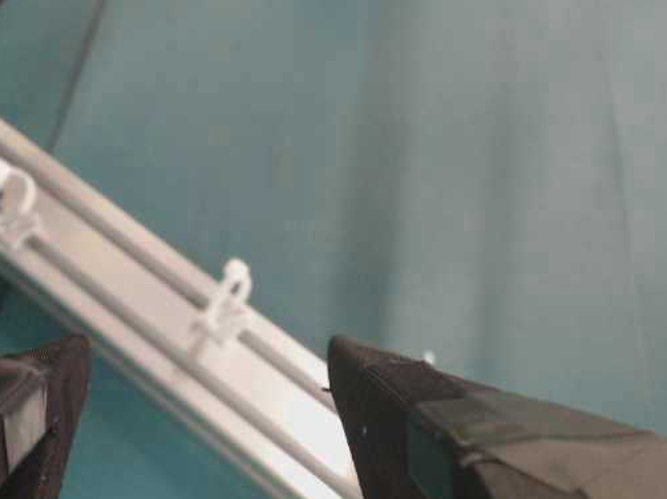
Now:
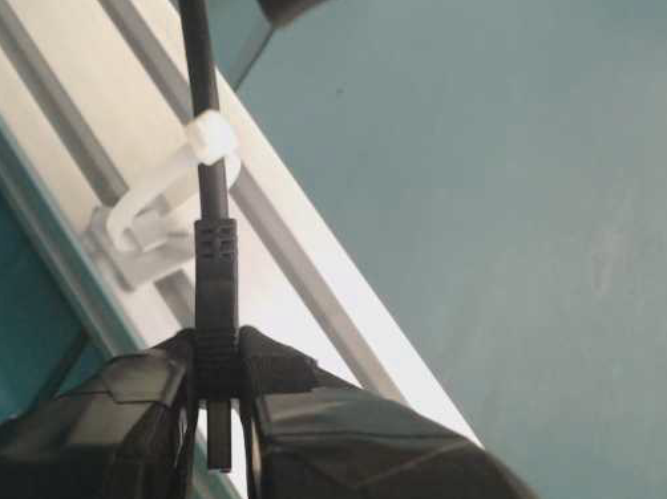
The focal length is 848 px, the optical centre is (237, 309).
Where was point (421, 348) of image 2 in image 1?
[178, 242]
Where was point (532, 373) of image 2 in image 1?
[240, 237]
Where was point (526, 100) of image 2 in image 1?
[215, 104]
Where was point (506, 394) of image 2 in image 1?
[228, 251]
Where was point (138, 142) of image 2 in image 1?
[0, 187]
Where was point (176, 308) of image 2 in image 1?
[35, 250]
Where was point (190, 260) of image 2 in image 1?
[36, 228]
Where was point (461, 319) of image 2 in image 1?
[197, 223]
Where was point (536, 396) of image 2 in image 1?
[244, 247]
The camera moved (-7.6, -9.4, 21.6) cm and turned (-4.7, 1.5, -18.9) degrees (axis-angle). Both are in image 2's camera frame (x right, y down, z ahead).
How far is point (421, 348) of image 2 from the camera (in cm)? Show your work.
Match in image 1: (178, 242)
Lens distortion: small
With the camera's turn undone = (178, 242) rotated by (4.7, -1.5, 18.9) degrees = (192, 153)
Disparity in x = 192 - 421 = -229 px
Pixels from centre = 192 - 237 = -45 px
Depth = (focal length * move right - pixels from centre * move ahead) / disparity = (848 * (-7.6) - (-45) * 21.6) / (-229) = (-6444.8 - (-972)) / (-229) = -5472.8 / (-229) = 23.9 cm
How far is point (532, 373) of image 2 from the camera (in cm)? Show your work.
Match in image 1: (240, 237)
Lens distortion: small
With the camera's turn undone = (240, 237) rotated by (4.7, -1.5, 18.9) degrees = (253, 169)
Disparity in x = 253 - 532 = -279 px
Pixels from centre = 253 - 237 = 16 px
Depth = (focal length * move right - pixels from centre * move ahead) / disparity = (848 * (-7.6) - 16 * 21.6) / (-279) = (-6444.8 - 345.6) / (-279) = -6790.4 / (-279) = 24.3 cm
